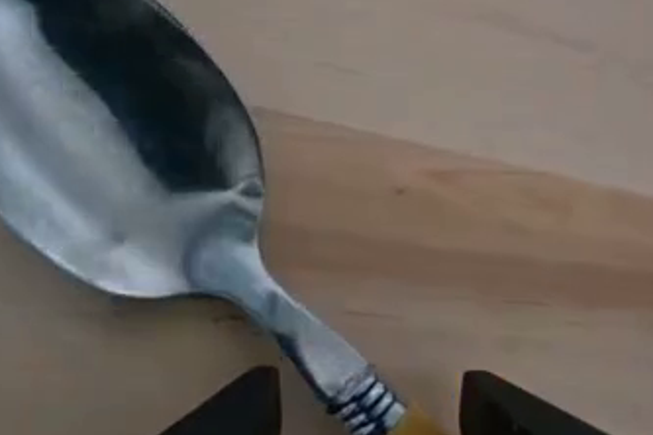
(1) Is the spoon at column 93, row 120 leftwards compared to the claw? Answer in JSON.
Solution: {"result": true}
